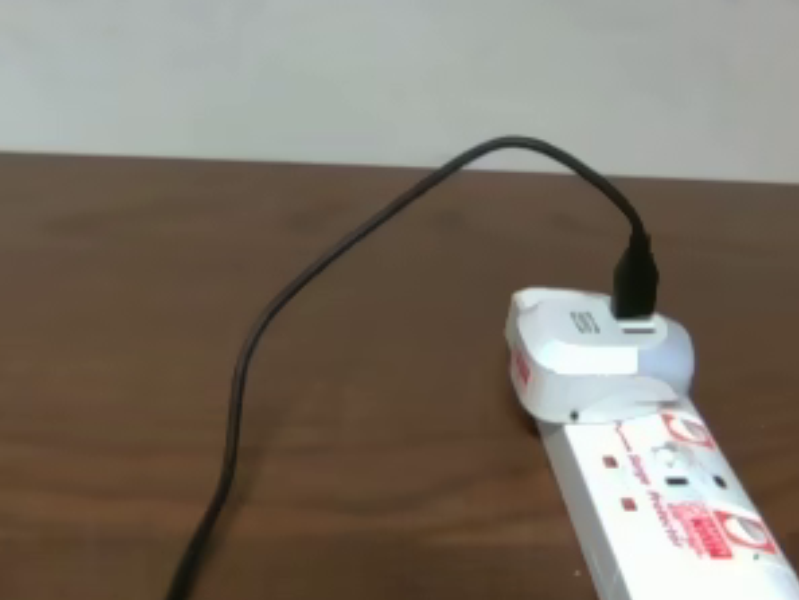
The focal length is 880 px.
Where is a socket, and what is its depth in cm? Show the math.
Pixel: (673, 534)
Opposite edges: (592, 573), (756, 514)
Size in the image = sqrt((756 - 592)^2 + (573 - 514)^2) = 174 px
Actual size ≈ 6.3 cm
Distance = focal length * actual size / size in the image = 880 * 6.3 / 174 = 31.9 cm
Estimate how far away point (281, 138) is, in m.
0.604
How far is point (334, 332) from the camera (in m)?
0.436
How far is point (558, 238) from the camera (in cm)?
53.9
